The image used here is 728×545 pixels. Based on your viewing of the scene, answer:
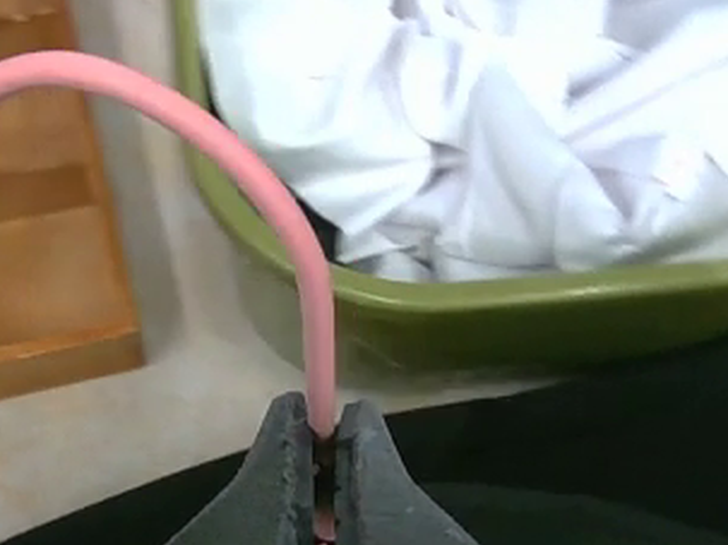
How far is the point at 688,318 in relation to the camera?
1.131ft

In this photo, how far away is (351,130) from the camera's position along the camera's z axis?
0.358 meters

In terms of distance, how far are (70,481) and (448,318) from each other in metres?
0.215

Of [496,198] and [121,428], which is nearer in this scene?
[496,198]

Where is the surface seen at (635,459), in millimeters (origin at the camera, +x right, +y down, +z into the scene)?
(115, 79, 399)

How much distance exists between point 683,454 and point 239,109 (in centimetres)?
23.5

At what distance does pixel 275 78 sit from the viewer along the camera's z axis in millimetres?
355

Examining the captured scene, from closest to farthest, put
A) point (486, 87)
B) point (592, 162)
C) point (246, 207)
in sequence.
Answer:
1. point (246, 207)
2. point (592, 162)
3. point (486, 87)

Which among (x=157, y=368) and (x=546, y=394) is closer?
(x=546, y=394)

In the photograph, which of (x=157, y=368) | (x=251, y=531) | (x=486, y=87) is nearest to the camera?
(x=251, y=531)

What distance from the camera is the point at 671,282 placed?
0.292 m

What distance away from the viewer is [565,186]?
1.019ft

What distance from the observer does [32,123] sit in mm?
478

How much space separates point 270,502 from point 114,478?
0.339 m

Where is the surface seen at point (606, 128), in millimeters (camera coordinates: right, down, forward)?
(93, -55, 365)

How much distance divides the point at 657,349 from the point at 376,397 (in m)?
0.128

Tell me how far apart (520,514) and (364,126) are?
0.166 metres

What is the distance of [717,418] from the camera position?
404mm

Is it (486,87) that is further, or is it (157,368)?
(157,368)

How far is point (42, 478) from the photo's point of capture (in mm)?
410

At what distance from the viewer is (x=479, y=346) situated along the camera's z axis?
351 millimetres

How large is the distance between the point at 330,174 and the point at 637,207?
0.395 feet

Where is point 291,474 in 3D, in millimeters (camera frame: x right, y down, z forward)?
(-8, 23, 108)
